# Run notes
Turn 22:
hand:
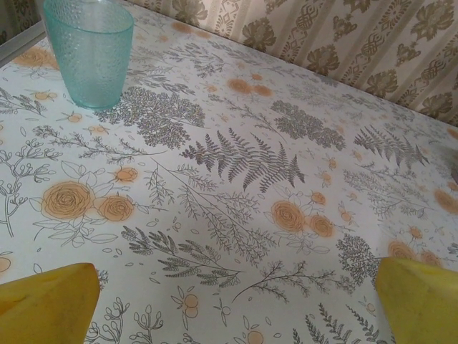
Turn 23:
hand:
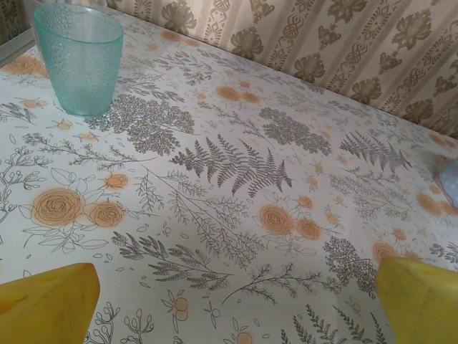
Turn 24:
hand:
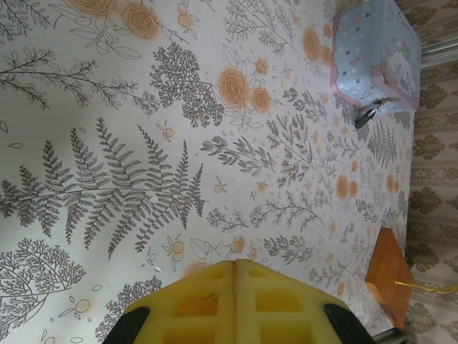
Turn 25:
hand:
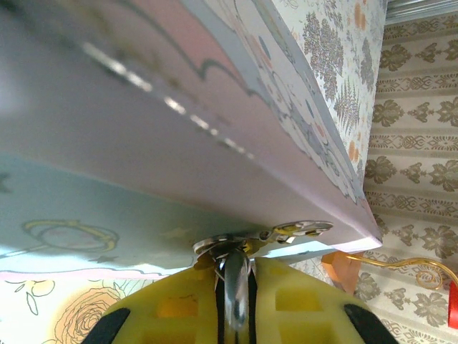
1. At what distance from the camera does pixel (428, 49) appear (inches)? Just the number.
25.4
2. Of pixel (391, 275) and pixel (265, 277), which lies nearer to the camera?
pixel (265, 277)
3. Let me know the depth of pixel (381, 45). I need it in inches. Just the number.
25.6
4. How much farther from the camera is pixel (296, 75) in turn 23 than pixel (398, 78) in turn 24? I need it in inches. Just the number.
7.6
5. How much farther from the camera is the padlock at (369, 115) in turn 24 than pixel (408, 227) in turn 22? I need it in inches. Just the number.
3.8
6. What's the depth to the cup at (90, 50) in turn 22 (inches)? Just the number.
9.9
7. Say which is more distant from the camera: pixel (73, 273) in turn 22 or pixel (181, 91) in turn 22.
pixel (181, 91) in turn 22
